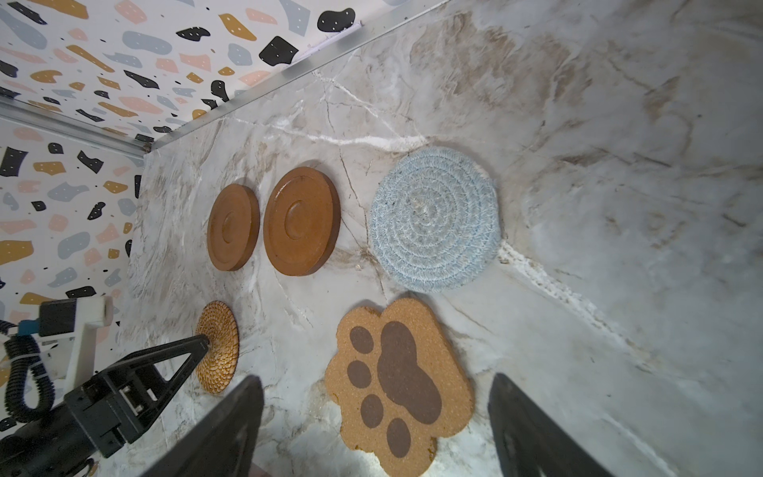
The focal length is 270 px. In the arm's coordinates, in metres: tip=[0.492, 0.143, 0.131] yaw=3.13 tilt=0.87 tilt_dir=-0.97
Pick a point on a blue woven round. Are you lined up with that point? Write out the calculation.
Blue woven round: pixel (433, 225)
Spot straight below the gripper: (466, 346)
Gap right in the image: about -0.017 m
Gap up in the image: about 0.079 m
Image right, in the arm's axes = (cos(yaw), sin(yaw)) = (cos(3.13), sin(3.13)) = (-1.000, 0.012)
Image up, in the arm's axes = (-sin(yaw), cos(yaw)) = (-0.012, -1.000)
Move = gap right * image right + gap up * image up = -0.017 * (-1.000, 0.012) + 0.079 * (-0.012, -1.000) = (0.016, -0.079) m
Goal = tip + move = (0.492, 0.143) + (0.016, -0.079) = (0.508, 0.064) m
Distance to move = sqrt(0.016^2 + (-0.079)^2) = 0.081 m
Lined up (within 0.02 m)? 0.081 >= 0.02, so no
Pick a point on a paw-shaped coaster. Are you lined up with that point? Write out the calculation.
Paw-shaped coaster: pixel (398, 386)
Spot straight below the gripper: (466, 346)
Gap right in the image: about -0.051 m
Gap up in the image: about -0.031 m
Image right, in the arm's axes = (cos(yaw), sin(yaw)) = (cos(3.13), sin(3.13)) = (-1.000, 0.012)
Image up, in the arm's axes = (-sin(yaw), cos(yaw)) = (-0.012, -1.000)
Move = gap right * image right + gap up * image up = -0.051 * (-1.000, 0.012) + (-0.031) * (-0.012, -1.000) = (0.051, 0.030) m
Goal = tip + move = (0.492, 0.143) + (0.051, 0.030) = (0.543, 0.173) m
Distance to move = sqrt(0.051^2 + 0.030^2) = 0.059 m
Lined up (within 0.02 m)? 0.059 >= 0.02, so no
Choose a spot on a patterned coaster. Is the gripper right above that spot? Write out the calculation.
Patterned coaster: pixel (215, 370)
Spot straight below the gripper: (466, 346)
Gap right in the image: about -0.312 m
Gap up in the image: about -0.055 m
Image right, in the arm's axes = (cos(yaw), sin(yaw)) = (cos(3.13), sin(3.13)) = (-1.000, 0.012)
Image up, in the arm's axes = (-sin(yaw), cos(yaw)) = (-0.012, -1.000)
Move = gap right * image right + gap up * image up = -0.312 * (-1.000, 0.012) + (-0.055) * (-0.012, -1.000) = (0.313, 0.051) m
Goal = tip + move = (0.492, 0.143) + (0.313, 0.051) = (0.805, 0.194) m
Distance to move = sqrt(0.313^2 + 0.051^2) = 0.317 m
Lined up (within 0.02 m)? 0.317 >= 0.02, so no
